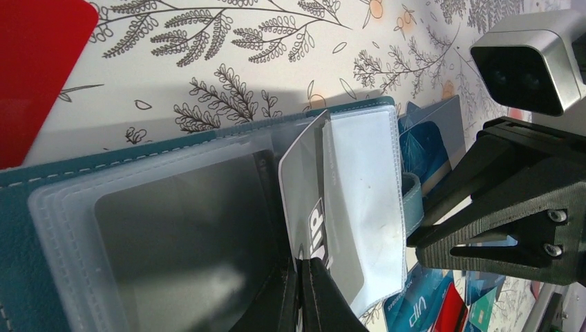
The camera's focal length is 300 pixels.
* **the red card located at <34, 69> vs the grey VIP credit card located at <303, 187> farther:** the grey VIP credit card
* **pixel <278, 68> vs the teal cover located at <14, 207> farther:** pixel <278, 68>
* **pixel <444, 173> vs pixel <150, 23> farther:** pixel <444, 173>
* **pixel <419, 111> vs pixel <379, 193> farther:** pixel <419, 111>
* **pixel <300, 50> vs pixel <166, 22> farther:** pixel <300, 50>
